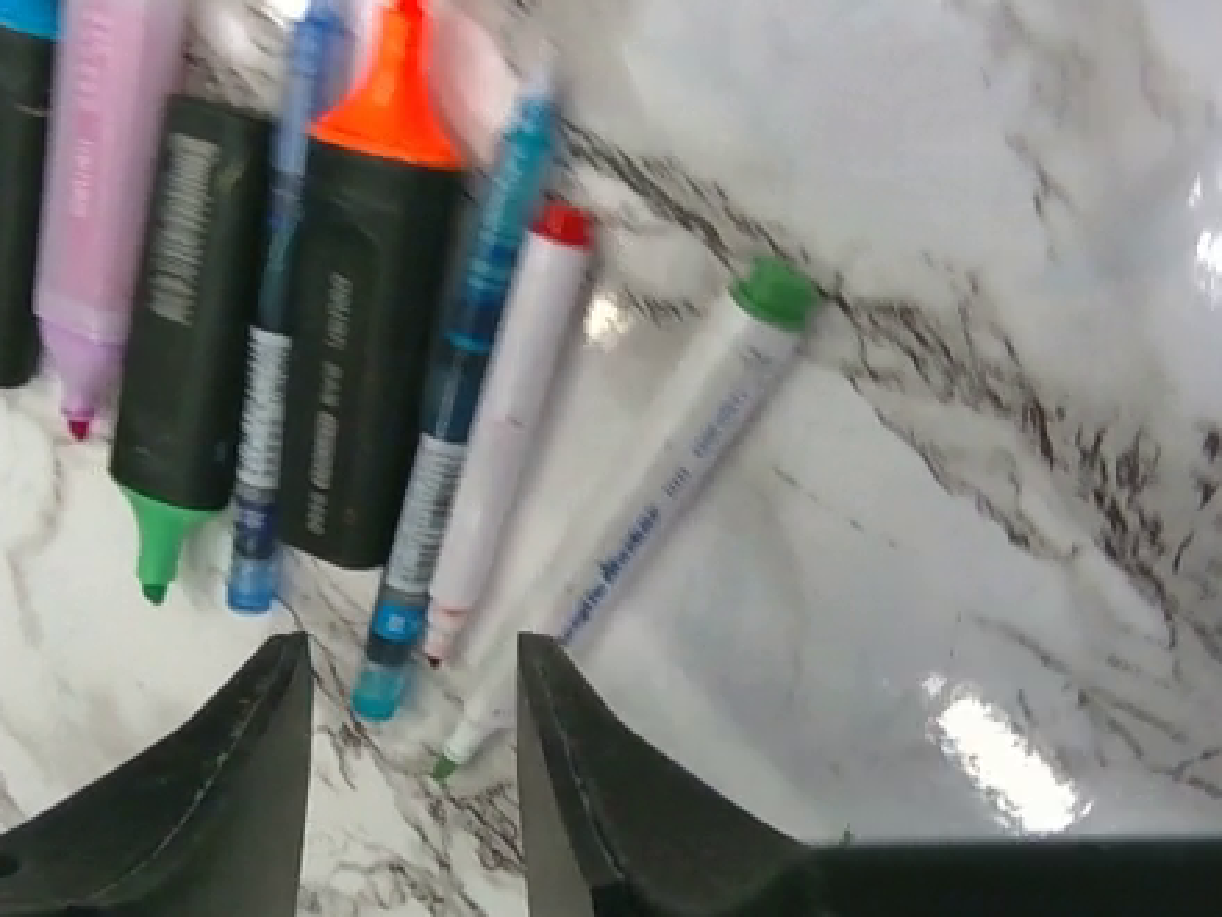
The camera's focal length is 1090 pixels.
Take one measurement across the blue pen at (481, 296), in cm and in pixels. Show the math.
Real span ≈ 12.0 cm
Edge pixels: (366, 718), (545, 63)
Apparent span = sqrt((545 - 366)^2 + (718 - 63)^2) = 679 px
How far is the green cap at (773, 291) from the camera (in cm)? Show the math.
Real span ≈ 1.0 cm
Edge pixels: (748, 276), (810, 313)
Apparent span = sqrt((810 - 748)^2 + (313 - 276)^2) = 72 px
Depth = focal length * real span / apparent span = 1090 * 1.0 / 72 = 15.1 cm
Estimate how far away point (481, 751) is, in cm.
21.0
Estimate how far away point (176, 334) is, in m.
0.20
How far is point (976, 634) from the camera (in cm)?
16.1
